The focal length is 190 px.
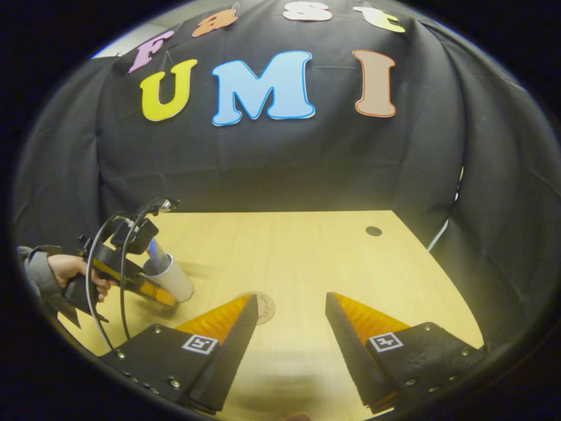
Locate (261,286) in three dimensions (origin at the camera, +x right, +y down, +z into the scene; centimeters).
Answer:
(-4.2, 17.9, 36.1)

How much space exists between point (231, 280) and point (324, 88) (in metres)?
0.659

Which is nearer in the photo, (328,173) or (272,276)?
(272,276)

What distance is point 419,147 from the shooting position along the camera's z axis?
465 millimetres

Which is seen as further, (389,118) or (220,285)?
(389,118)

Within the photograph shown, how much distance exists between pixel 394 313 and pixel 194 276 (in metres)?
0.442

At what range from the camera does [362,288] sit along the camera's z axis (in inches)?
13.30

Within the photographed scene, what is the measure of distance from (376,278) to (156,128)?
3.134 feet

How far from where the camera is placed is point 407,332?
0.059 m

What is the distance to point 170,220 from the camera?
667 millimetres

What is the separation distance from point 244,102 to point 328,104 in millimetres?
272

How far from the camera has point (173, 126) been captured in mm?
580

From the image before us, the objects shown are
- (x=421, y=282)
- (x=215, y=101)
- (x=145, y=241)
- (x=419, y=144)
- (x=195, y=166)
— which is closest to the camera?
(x=145, y=241)

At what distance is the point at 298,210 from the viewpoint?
2.272 feet

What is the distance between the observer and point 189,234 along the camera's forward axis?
0.561 meters

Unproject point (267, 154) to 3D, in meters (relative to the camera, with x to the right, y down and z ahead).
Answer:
(-0.046, -0.212, 0.602)

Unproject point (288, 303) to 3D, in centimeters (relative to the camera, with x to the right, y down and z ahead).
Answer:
(1.4, 20.2, 31.7)

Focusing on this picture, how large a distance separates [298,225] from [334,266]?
0.220m

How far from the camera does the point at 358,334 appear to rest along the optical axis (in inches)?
3.01

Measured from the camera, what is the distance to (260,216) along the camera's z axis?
670 mm

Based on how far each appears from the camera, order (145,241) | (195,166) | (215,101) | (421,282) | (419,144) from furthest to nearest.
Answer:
(195,166) → (215,101) → (419,144) → (421,282) → (145,241)

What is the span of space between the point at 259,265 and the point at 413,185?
0.587 metres

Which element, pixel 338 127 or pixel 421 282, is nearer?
pixel 421 282
